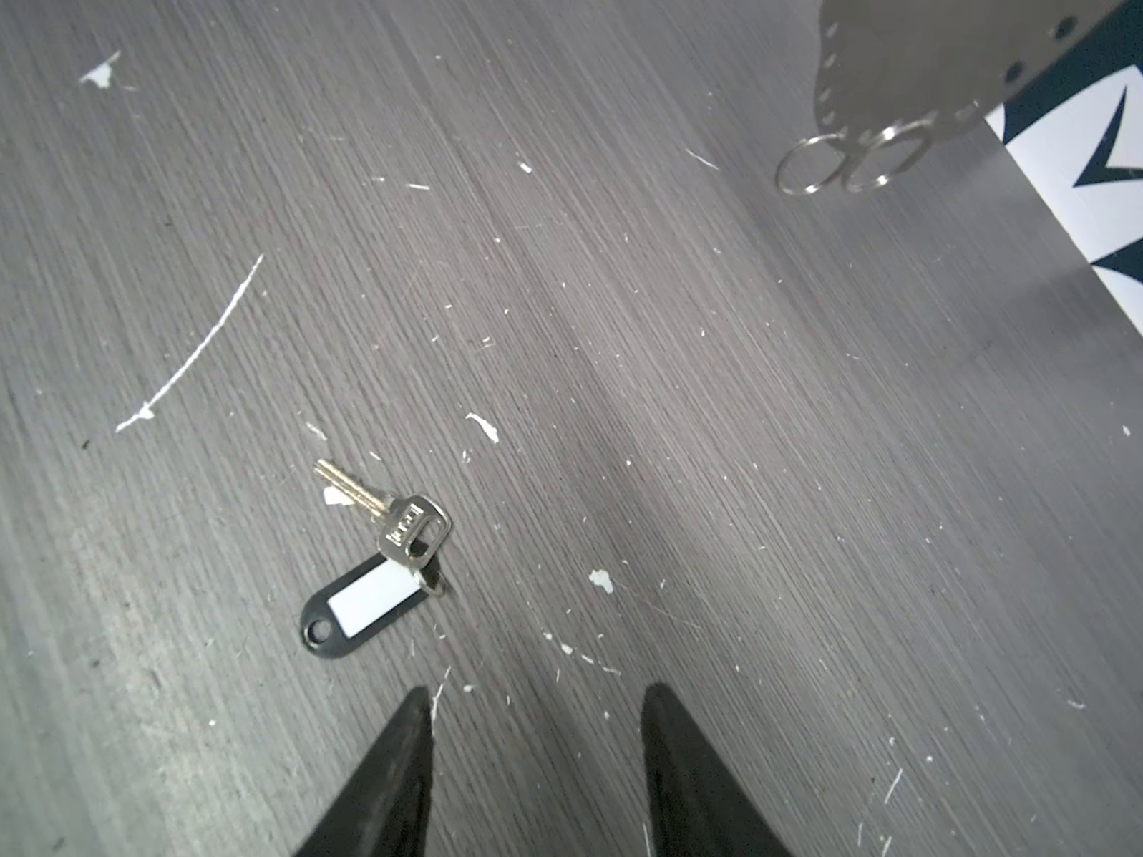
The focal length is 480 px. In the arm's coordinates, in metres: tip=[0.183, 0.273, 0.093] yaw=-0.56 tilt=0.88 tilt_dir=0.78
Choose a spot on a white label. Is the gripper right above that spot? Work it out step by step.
White label: at (384, 586)
Going straight down, the gripper lands at: (488, 678)
Error right in the image ≈ -0.039 m
Error up in the image ≈ 0.028 m
Image right, in the arm's axes = (cos(yaw), sin(yaw)) = (cos(-0.56), sin(-0.56)) = (0.847, -0.531)
Image up, in the arm's axes = (-sin(yaw), cos(yaw)) = (0.531, 0.847)
Move = error right · image right + error up · image up = -0.039 · (0.847, -0.531) + 0.028 · (0.531, 0.847) = (-0.018, 0.044) m
Target = tip + move = (0.183, 0.273) + (-0.018, 0.044) = (0.165, 0.317) m
Length of the move = √((-0.018)² + 0.044²) = 0.048 m
Lined up (within 0.02 m)? 0.048 ≥ 0.02, so no
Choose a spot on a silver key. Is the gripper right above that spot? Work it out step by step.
Silver key: at (409, 514)
Going straight down, the gripper lands at: (488, 678)
Error right in the image ≈ -0.032 m
Error up in the image ≈ 0.052 m
Image right, in the arm's axes = (cos(yaw), sin(yaw)) = (cos(-0.56), sin(-0.56)) = (0.847, -0.531)
Image up, in the arm's axes = (-sin(yaw), cos(yaw)) = (0.531, 0.847)
Move = error right · image right + error up · image up = -0.032 · (0.847, -0.531) + 0.052 · (0.531, 0.847) = (0.001, 0.061) m
Target = tip + move = (0.183, 0.273) + (0.001, 0.061) = (0.184, 0.334) m
Length of the move = √(0.001² + 0.061²) = 0.061 m
Lined up (within 0.02 m)? 0.061 ≥ 0.02, so no
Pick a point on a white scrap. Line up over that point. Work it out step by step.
White scrap: at (98, 76)
Going straight down, the gripper lands at: (488, 678)
Error right in the image ≈ -0.173 m
Error up in the image ≈ 0.209 m
Image right, in the arm's axes = (cos(yaw), sin(yaw)) = (cos(-0.56), sin(-0.56)) = (0.847, -0.531)
Image up, in the arm's axes = (-sin(yaw), cos(yaw)) = (0.531, 0.847)
Move = error right · image right + error up · image up = -0.173 · (0.847, -0.531) + 0.209 · (0.531, 0.847) = (-0.036, 0.269) m
Target = tip + move = (0.183, 0.273) + (-0.036, 0.269) = (0.147, 0.542) m
Length of the move = √((-0.036)² + 0.269²) = 0.271 m
Lined up before the move (within 0.02 m)? 0.271 ≥ 0.02, so no
